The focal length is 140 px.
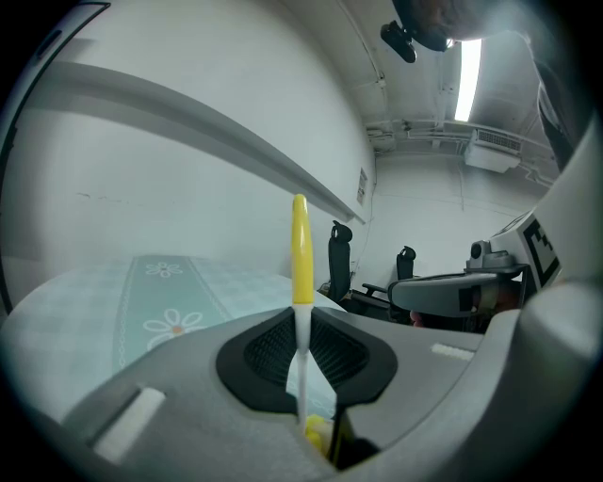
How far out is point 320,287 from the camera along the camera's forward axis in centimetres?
202.4

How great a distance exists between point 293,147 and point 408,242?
2581 mm

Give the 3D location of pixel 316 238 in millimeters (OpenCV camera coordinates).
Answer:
(173, 5, 1697)

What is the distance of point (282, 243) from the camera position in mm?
1264

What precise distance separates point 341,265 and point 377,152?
286.6 cm

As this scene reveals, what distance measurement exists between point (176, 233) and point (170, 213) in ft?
0.377

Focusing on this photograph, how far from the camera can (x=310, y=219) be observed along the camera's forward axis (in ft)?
5.060

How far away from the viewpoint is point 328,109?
1.161 meters

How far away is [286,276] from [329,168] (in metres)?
1.179

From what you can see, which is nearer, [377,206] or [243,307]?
[243,307]

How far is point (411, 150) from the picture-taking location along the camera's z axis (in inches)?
87.27

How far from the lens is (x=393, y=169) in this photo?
8.256 feet

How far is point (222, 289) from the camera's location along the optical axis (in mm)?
458

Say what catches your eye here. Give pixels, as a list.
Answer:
- cup [317,437]

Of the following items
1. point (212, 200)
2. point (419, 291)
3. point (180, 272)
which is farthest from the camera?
point (212, 200)

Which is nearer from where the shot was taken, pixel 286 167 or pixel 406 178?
pixel 286 167

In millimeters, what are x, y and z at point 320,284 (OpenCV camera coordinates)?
(285, 695, 2048)

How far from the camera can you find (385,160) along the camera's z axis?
2604 mm
